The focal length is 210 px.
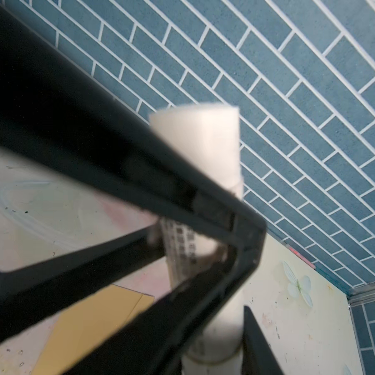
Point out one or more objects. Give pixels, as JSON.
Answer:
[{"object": "envelope", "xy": [84, 327]}]

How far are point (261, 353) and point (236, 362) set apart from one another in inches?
0.46

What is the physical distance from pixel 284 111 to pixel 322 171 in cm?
15.8

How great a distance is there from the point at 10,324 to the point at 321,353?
59.0 cm

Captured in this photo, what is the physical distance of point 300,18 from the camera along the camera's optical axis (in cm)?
33.8

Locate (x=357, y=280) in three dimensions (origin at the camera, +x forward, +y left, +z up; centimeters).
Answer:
(58.6, -52.1, -26.7)

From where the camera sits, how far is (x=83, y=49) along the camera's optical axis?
0.511 m

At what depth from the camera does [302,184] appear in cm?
48.7

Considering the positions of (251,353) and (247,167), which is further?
(247,167)

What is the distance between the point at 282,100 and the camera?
0.410 metres

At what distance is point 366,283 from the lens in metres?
0.579

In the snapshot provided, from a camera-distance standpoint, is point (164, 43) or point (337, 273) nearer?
point (164, 43)

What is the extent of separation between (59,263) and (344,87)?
0.474 meters

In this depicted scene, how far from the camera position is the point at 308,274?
55.2 cm

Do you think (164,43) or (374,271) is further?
(374,271)

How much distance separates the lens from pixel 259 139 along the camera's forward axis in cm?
46.9

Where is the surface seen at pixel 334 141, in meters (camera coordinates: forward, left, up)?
(0.411, -0.304, 0.088)

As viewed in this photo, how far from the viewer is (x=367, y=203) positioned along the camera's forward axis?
449 millimetres
